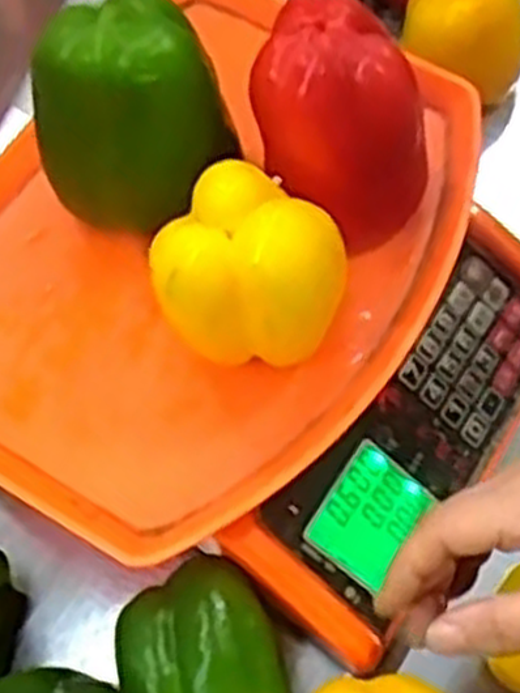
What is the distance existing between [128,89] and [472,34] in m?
0.27

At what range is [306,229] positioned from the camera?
405 millimetres

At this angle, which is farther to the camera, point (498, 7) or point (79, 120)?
point (498, 7)

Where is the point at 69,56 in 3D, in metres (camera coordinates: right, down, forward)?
(-0.073, -0.112, 0.417)

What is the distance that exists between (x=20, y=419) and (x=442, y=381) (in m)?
0.20

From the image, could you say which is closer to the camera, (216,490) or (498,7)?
(216,490)

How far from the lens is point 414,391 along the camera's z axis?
1.671 feet

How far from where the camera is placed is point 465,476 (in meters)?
0.52

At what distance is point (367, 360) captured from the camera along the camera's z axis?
0.46 metres

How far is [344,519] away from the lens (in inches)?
19.38

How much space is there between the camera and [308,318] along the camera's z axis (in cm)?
40.3

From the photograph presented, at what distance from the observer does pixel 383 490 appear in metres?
0.50

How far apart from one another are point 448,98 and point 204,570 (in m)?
0.26

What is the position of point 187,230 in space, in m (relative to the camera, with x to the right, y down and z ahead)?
(-0.027, -0.044, 0.403)

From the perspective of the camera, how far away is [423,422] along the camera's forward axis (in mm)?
511

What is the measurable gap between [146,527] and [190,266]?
0.12 metres

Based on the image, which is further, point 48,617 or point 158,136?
point 48,617

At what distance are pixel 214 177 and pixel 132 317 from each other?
9.4 centimetres

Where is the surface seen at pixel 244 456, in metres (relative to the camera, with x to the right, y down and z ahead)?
(-0.006, 0.047, 0.436)

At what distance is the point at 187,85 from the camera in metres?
0.42

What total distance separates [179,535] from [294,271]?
0.12 m
